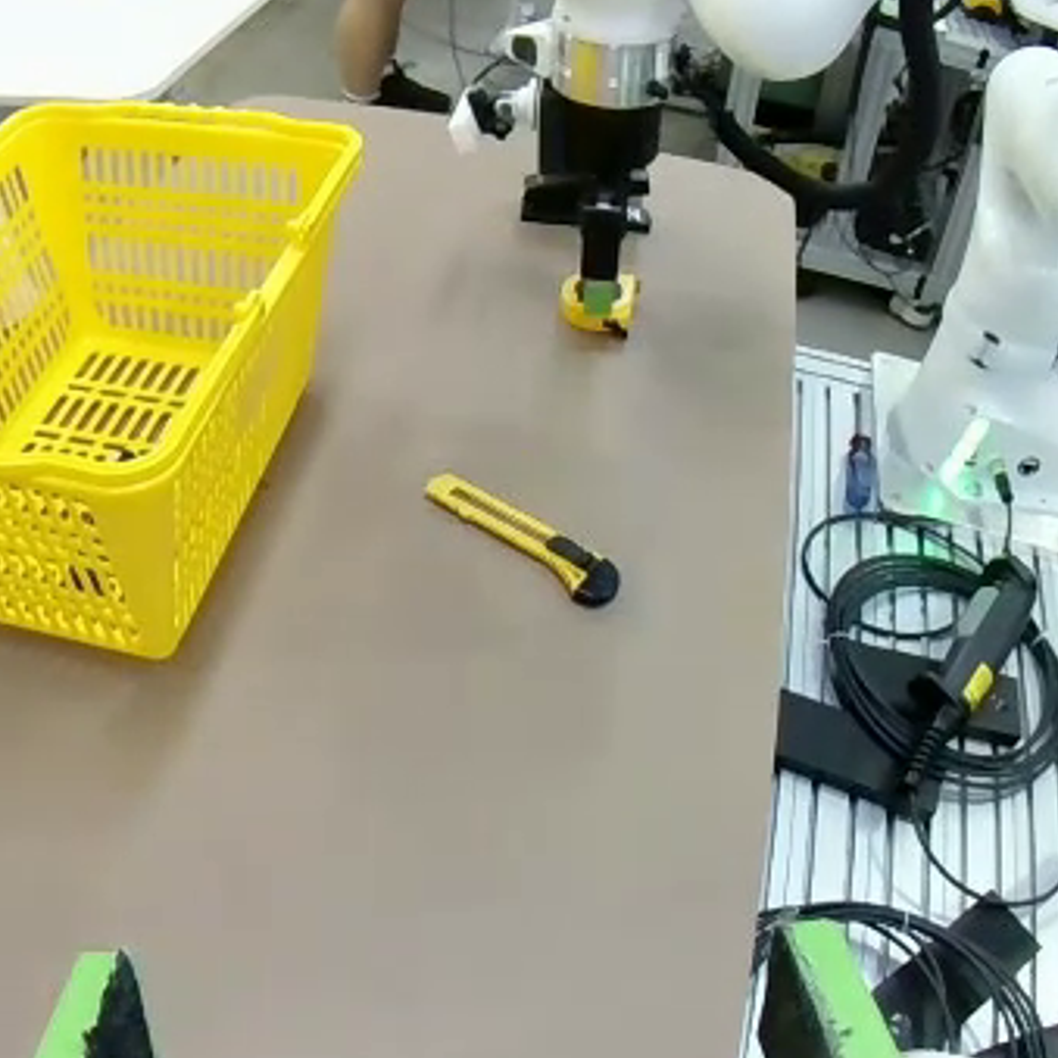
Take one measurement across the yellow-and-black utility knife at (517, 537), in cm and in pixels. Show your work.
Real size: about 14.6 cm
Edge pixels: (427, 484), (616, 595)
Size in the image = sqrt((616 - 427)^2 + (595 - 484)^2) = 219 px
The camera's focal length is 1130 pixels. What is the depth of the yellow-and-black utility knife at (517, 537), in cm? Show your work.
Distance = focal length * real size / size in the image = 1130 * 14.6 / 219 = 75.3 cm
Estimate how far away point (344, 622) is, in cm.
67.5
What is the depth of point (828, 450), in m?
1.013
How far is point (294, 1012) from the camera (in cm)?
52.3
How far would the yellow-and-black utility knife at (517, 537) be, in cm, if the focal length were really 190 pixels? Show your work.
Distance = focal length * real size / size in the image = 190 * 14.6 / 219 = 12.7 cm
